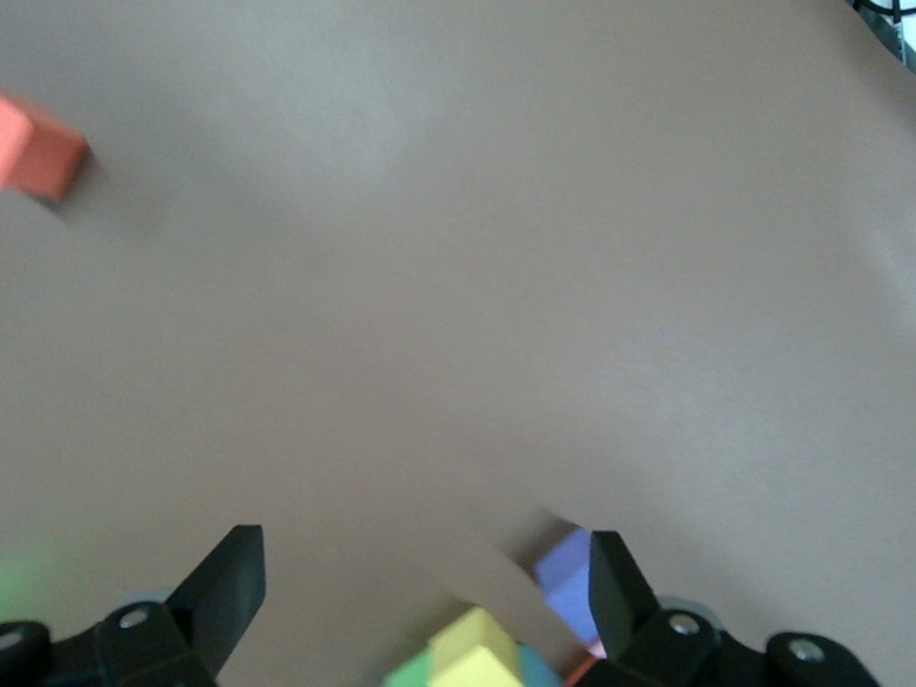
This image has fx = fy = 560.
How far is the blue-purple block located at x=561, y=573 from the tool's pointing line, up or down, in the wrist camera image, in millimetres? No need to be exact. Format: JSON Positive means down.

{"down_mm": 168}

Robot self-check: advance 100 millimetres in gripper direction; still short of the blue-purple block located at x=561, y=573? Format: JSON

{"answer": true}

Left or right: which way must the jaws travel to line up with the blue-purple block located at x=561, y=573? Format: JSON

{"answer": "right"}

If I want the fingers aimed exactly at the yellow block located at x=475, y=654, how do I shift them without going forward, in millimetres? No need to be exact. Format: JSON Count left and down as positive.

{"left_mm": -22, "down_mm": 237}

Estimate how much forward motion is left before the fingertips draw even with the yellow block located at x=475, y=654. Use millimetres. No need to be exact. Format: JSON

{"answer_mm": 306}

